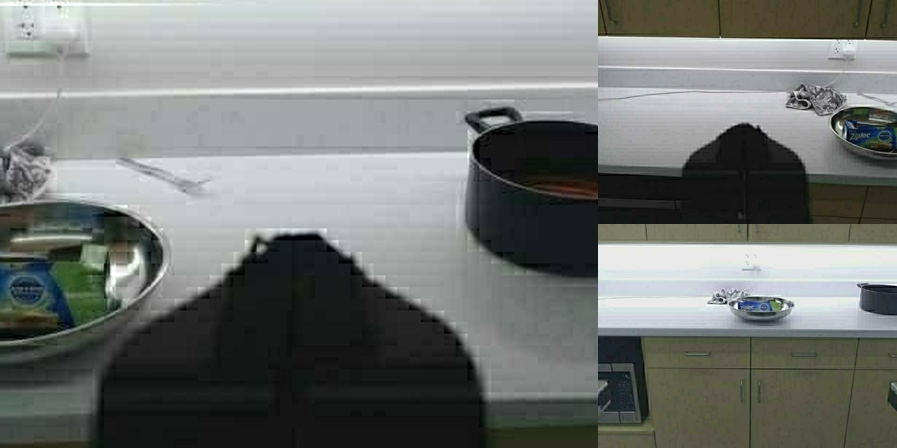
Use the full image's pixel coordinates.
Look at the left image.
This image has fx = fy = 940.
Give an estimate of the distance between point (x=523, y=88) and the fork at (x=163, y=178). Reply in plain English.
Answer: That's roughly 476 millimetres.
How far does point (x=123, y=20) lie from the point of view of this shot? Reply in plain English.
Answer: 1185 millimetres, roughly.
is the fork at (x=163, y=178) closer than 2600 millimetres to the camera
Answer yes or no.
Answer: yes
i need the depth for point (x=38, y=167)
Reply in plain English.
Answer: Maybe 1137 millimetres.
What's the depth to point (x=556, y=144)? Reply in plain English.
Answer: Around 1101 millimetres.
What distance separates point (x=398, y=160) from the camera? Reply in plain English.
Answer: The camera is 1203 millimetres from point (x=398, y=160).
Point (x=70, y=173) closer than 500 millimetres to the lens? Answer yes or no.
Answer: no
